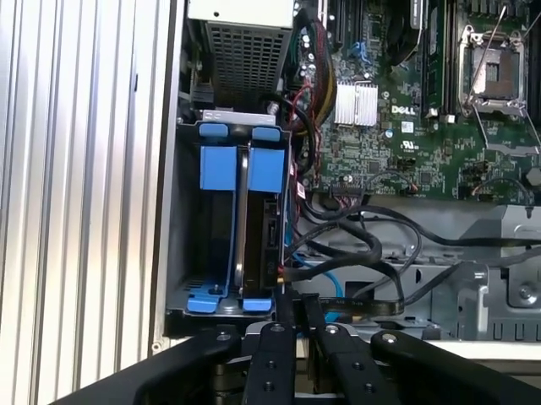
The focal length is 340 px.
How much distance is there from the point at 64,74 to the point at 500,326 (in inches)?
18.45

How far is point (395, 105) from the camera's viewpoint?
35.4 cm

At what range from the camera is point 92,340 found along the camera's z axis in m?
0.329

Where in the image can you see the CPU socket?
(494, 72)

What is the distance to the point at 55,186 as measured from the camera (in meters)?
0.333

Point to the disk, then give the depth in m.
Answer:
(268, 169), 0.202 m

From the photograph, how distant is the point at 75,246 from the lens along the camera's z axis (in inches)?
13.08

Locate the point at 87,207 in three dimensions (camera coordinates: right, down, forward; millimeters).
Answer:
(-184, 1, 336)

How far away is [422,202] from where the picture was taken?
0.367 metres

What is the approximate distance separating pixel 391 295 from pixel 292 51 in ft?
0.754

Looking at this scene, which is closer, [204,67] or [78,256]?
[204,67]

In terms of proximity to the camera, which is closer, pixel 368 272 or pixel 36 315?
pixel 368 272

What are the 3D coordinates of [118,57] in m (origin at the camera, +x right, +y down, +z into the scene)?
(-0.159, -0.157, 0.349)

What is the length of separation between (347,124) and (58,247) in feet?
1.039

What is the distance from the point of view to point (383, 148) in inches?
13.86

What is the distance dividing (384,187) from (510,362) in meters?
0.194

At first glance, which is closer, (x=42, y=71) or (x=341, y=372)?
(x=341, y=372)

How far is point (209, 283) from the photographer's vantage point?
9.83 inches

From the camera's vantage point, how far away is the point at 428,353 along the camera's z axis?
93mm
